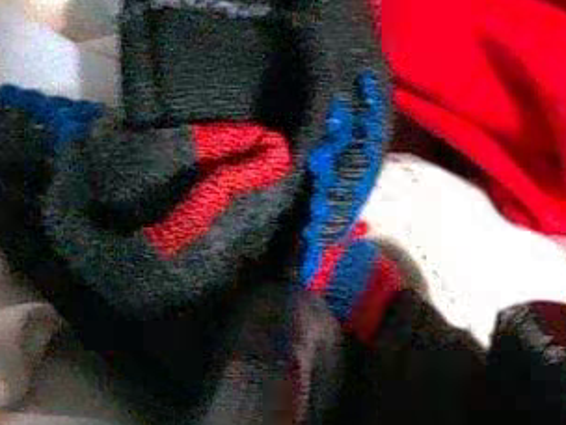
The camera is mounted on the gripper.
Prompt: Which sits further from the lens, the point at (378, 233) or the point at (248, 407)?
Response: The point at (378, 233).

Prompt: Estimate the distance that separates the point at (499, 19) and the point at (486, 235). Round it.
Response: 4 centimeters.

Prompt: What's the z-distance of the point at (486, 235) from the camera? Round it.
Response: 13 centimeters.

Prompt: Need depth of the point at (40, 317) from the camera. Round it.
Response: 10 centimeters.

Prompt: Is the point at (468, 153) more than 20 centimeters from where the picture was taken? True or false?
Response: False.

